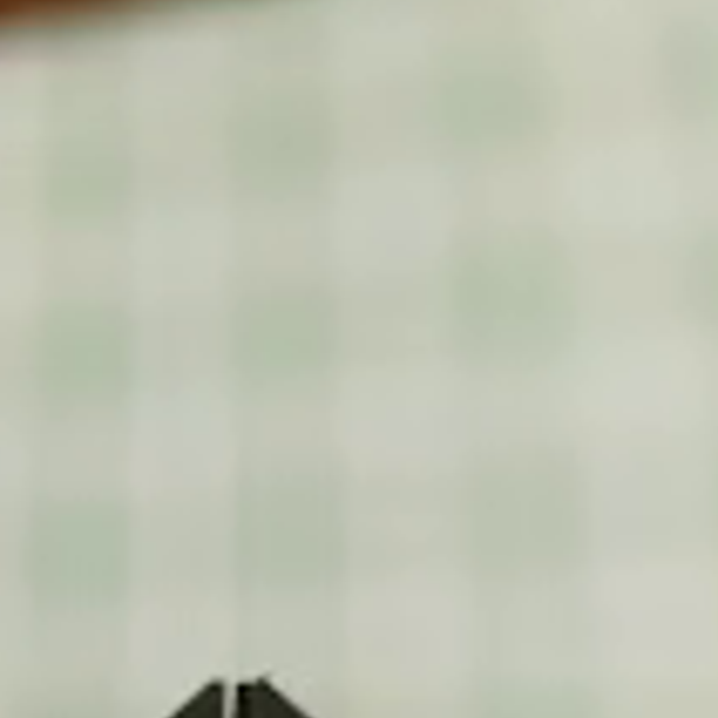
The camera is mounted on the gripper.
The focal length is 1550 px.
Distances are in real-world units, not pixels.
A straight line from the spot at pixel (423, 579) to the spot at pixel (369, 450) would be 5 centimetres long.
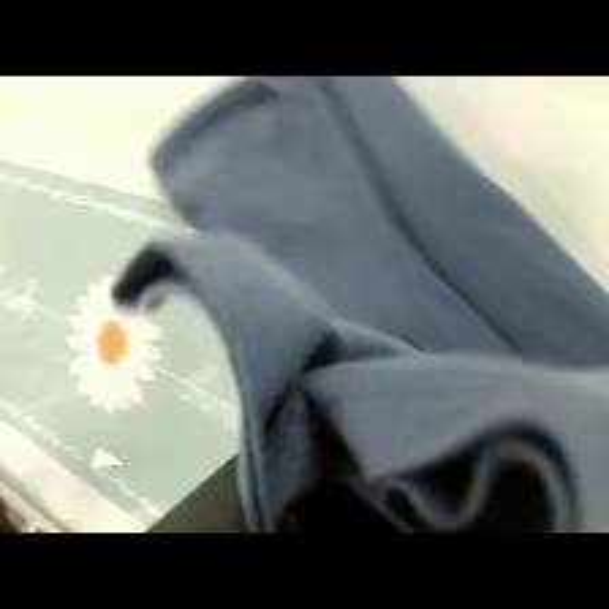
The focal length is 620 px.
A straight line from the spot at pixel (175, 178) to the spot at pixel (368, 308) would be 22 centimetres long.
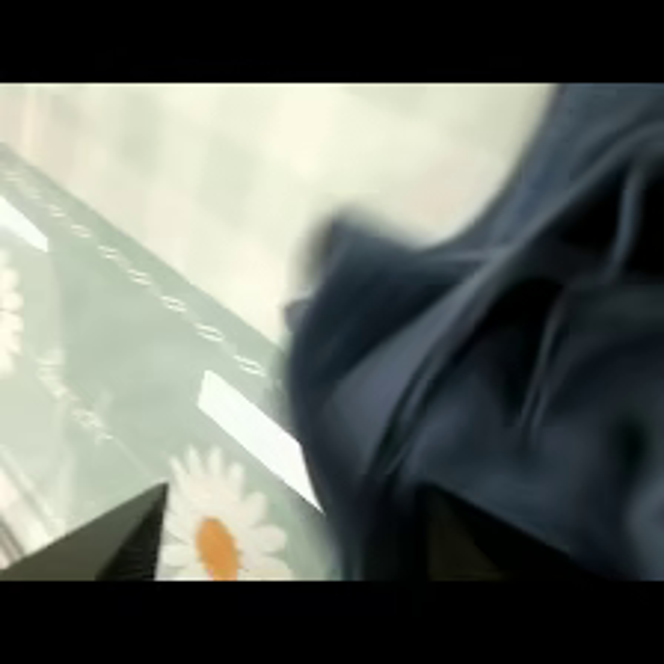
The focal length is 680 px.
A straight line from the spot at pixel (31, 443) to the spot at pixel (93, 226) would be 21 centimetres long.
